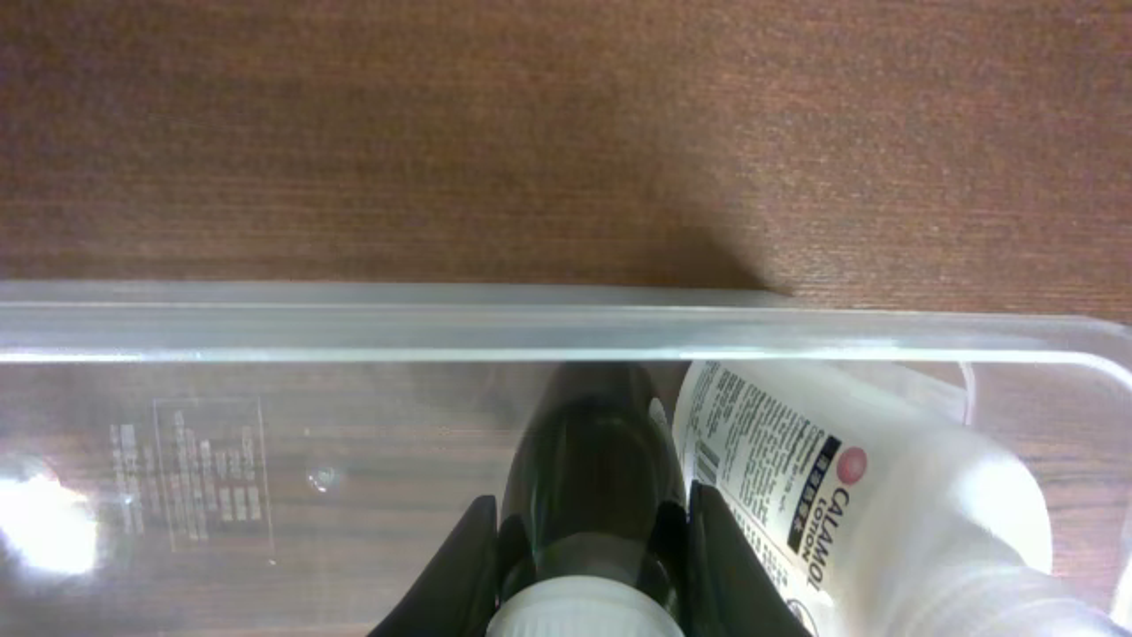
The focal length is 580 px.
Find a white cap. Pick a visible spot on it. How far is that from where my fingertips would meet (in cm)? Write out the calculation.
Where the fingertips would meet: pixel (559, 527), depth ~ 9.5 cm
White cap: pixel (579, 604), depth ~ 6.8 cm
Forward = object depth - fingertip depth = 6.8 - 9.5 = -2.7 cm
Right of the fingertips ~ 0.2 cm
Down from the fingertips ~ -0.1 cm
Total distance = sqrt(forward**2 + right**2 + down**2) = sqrt((-2.7)**2 + 0.2**2 + (-0.1)**2) = 2.7 cm
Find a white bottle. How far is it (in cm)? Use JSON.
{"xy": [890, 506], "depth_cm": 9.1}
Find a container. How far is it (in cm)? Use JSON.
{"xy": [344, 390], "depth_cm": 17.4}
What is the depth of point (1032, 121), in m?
0.181
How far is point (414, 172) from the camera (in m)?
0.164
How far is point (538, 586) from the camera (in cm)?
7.1
